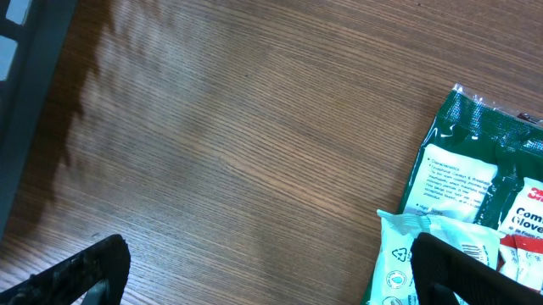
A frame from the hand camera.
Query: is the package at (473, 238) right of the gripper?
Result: Yes.
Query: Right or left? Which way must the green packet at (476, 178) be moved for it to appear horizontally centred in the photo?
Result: left
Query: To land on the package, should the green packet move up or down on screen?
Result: down
